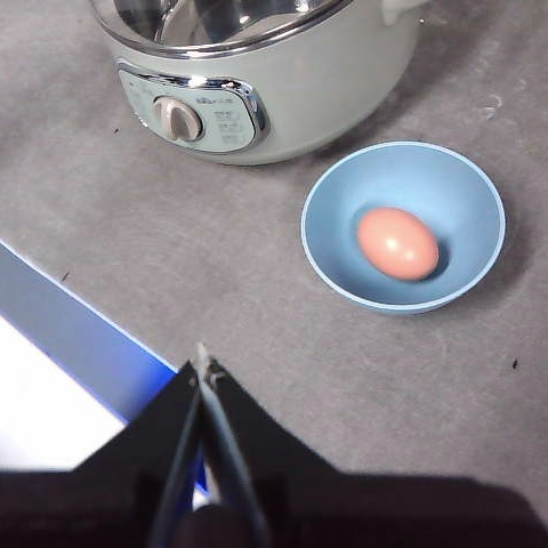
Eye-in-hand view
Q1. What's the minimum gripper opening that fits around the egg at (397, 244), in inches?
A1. 2.2

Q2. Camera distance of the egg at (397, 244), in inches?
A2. 13.4

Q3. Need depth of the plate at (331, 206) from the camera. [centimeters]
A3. 36.6

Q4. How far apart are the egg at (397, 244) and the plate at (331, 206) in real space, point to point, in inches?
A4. 2.1

